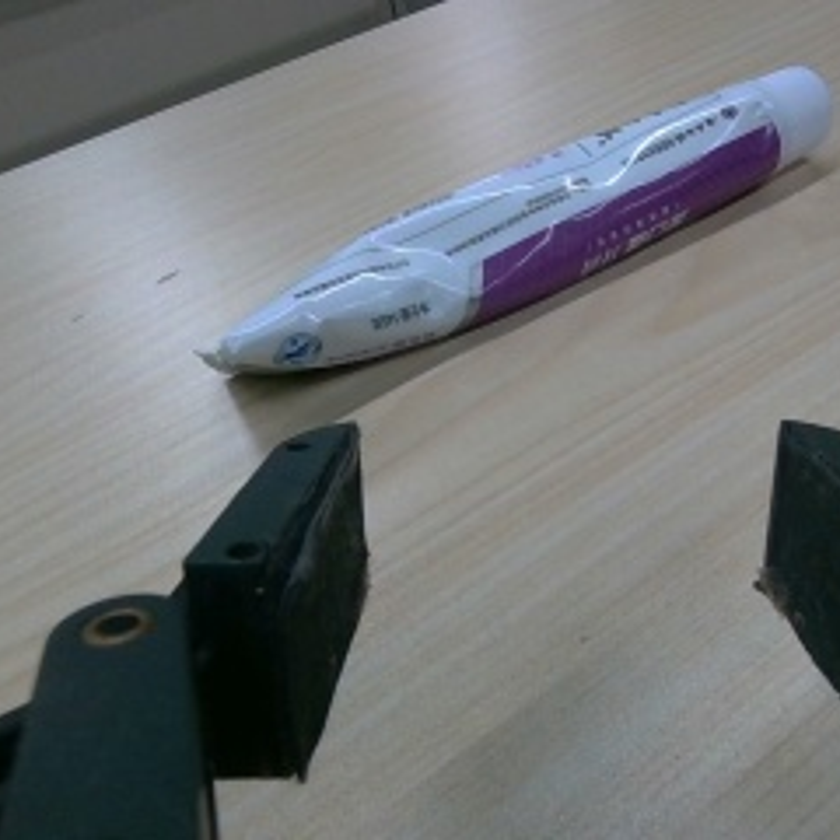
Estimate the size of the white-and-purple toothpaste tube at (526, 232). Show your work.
Physical size ≈ 18.9 cm
Edges: (212, 363), (826, 109)
Size in the image = √((826 - 212)² + (363 - 109)²) = 664 px
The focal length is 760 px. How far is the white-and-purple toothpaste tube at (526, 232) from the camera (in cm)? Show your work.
Depth = focal length × physical size / size in the image = 760 × 18.9 / 664 = 21.6 cm
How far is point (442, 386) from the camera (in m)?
0.195
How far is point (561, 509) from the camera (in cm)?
15.9
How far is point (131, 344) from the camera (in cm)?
23.8
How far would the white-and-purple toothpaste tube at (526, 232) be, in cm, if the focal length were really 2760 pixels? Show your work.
Depth = focal length × physical size / size in the image = 2760 × 18.9 / 664 = 78.6 cm
